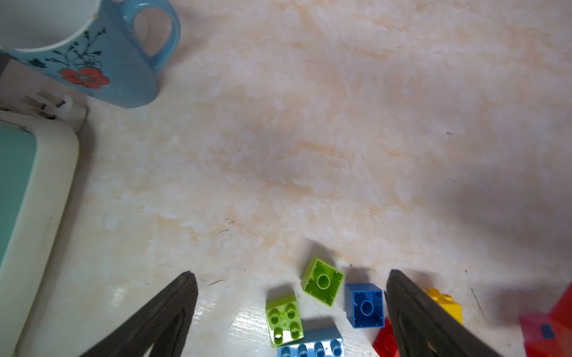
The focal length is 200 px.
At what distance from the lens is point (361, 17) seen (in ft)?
0.918

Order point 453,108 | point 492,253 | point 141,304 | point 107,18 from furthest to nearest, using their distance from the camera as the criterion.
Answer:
point 453,108 → point 492,253 → point 141,304 → point 107,18

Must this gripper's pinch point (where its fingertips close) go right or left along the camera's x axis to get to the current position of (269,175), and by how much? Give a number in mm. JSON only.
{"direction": "left", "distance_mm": 21}

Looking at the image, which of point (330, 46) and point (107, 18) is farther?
point (330, 46)

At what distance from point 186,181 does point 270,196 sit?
9.5cm

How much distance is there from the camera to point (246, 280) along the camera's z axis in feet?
0.692

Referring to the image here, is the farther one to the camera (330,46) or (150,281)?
(330,46)

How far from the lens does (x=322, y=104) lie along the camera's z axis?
0.253 m

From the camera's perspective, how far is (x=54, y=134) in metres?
0.185

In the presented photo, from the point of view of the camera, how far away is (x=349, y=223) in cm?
23.1

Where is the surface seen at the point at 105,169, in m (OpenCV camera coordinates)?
(-0.199, -0.002, 0.216)

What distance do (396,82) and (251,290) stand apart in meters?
0.298

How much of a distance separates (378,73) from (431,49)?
9.2 centimetres

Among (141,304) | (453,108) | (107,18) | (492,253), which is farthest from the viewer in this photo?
(453,108)

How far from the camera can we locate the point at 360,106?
0.257 meters

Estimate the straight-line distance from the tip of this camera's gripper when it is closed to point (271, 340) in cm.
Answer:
13.5

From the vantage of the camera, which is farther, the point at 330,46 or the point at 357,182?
the point at 330,46

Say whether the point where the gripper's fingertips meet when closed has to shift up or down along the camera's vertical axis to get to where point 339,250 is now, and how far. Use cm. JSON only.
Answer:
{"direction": "down", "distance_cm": 3.3}

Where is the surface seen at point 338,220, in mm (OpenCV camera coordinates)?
(58, 53, 230)

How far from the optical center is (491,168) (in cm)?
26.0

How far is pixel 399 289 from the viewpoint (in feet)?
0.286

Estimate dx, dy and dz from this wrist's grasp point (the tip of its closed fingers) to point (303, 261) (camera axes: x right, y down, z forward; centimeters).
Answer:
(1.7, 4.2, 12.4)

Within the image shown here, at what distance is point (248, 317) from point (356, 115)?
0.815 ft

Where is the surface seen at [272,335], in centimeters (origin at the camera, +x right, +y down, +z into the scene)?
(-1.5, 14.4, 18.8)

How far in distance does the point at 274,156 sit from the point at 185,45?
172mm

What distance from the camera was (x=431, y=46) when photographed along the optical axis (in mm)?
283

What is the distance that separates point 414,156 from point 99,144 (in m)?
0.369
